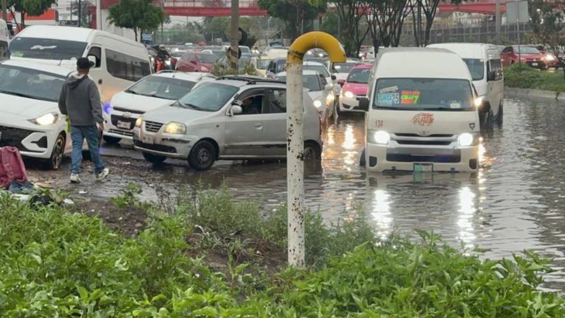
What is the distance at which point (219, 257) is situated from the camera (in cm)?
835

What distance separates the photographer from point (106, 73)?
23.5 meters

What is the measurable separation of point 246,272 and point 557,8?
4236 centimetres

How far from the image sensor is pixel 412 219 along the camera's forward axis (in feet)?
42.7

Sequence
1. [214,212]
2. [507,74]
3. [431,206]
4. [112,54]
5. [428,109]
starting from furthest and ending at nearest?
[507,74]
[112,54]
[428,109]
[431,206]
[214,212]

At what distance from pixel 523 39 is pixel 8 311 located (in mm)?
75322

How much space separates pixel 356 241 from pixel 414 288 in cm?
269

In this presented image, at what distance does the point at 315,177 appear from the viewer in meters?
17.3

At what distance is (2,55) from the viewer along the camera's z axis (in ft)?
98.4

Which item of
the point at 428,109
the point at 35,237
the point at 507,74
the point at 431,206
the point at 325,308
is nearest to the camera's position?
the point at 325,308

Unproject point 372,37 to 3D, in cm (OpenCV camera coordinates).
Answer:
(552, -743, 6366)

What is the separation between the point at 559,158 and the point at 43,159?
9.74 m

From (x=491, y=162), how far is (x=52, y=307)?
14961 mm

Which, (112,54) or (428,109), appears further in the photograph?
(112,54)

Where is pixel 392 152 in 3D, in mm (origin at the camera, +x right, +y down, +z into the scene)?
(1785, -100, 16844)

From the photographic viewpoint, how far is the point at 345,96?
30672 millimetres

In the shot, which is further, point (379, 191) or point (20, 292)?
point (379, 191)

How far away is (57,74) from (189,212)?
351 inches

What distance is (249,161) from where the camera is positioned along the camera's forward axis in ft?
63.7

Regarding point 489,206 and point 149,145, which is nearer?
point 489,206

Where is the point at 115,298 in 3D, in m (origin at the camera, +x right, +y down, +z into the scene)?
(-0.90, 0.76, 5.64)

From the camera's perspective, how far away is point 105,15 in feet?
258

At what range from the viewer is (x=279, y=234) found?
926cm
